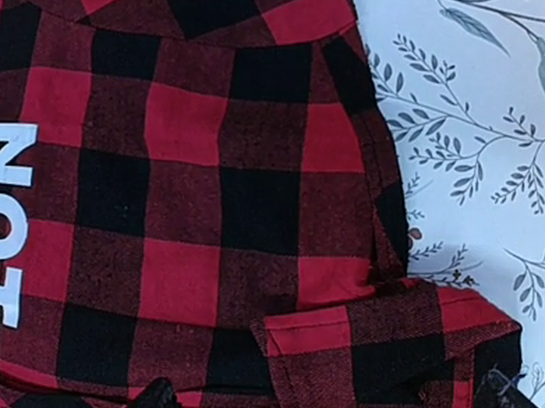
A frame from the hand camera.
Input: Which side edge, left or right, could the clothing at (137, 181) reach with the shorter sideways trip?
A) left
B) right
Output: A
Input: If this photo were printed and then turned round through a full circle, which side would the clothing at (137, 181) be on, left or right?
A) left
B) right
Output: A
